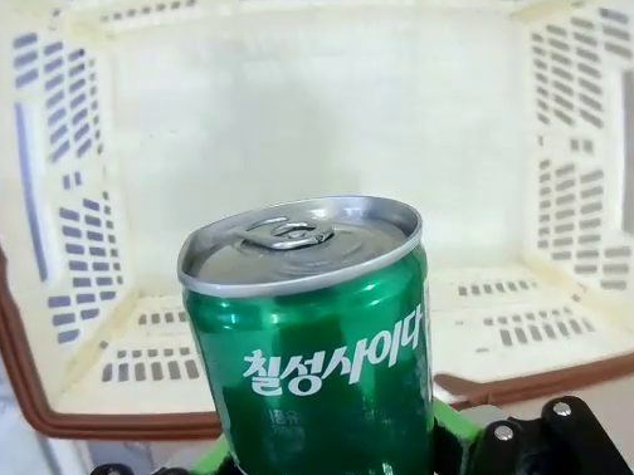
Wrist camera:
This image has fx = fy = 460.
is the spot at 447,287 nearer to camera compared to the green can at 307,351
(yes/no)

no

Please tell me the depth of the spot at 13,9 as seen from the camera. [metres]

0.187

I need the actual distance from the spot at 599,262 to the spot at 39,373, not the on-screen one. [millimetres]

369

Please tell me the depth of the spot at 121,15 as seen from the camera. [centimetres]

28.5

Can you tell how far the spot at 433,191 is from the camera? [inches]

15.4

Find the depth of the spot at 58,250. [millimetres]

248

